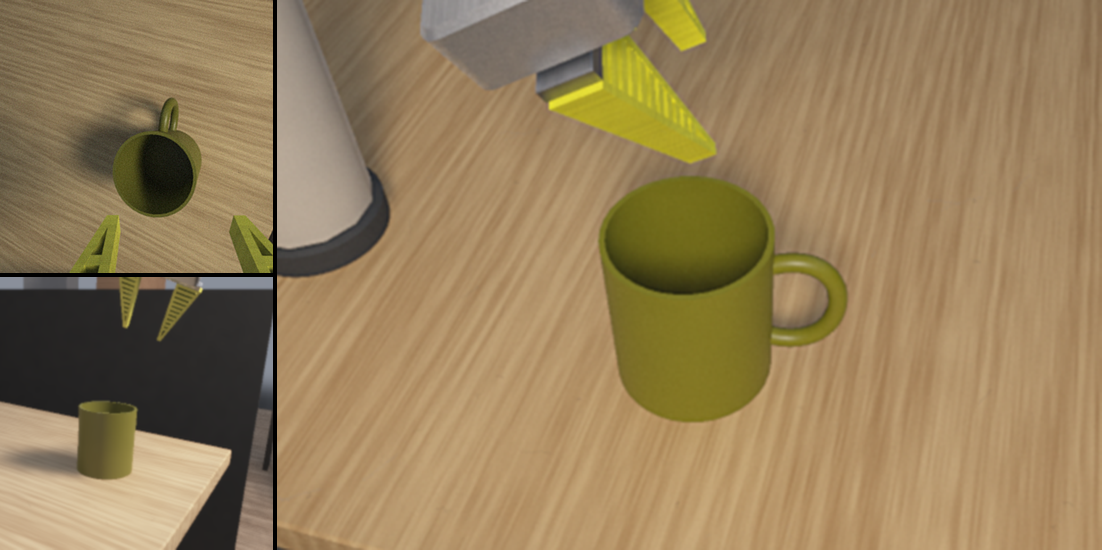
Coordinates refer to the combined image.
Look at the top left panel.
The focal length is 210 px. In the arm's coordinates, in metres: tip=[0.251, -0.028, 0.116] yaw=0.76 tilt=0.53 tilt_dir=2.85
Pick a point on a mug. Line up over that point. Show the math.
Mug: pixel (158, 167)
Spot straight below the gripper: (195, 169)
Error right in the picture ≈ -0.056 m
Error up in the picture ≈ -0.018 m
Picture right, in the arm's axes = (cos(yaw), sin(yaw)) = (cos(0.76), sin(0.76)) = (0.725, 0.689)
Picture up, in the arm's axes = (-sin(yaw), cos(yaw)) = (-0.689, 0.725)
Move = error right * picture right + error up * picture up = -0.056 * (0.725, 0.689) + (-0.018) * (-0.689, 0.725) = (-0.028, -0.052) m
New position = tip + move = (0.251, -0.028) + (-0.028, -0.052) = (0.223, -0.080) m
Distance to move = sqrt((-0.028)^2 + (-0.052)^2) = 0.059 m
Lined up already (within 0.02 m)? 0.059 >= 0.02, so no
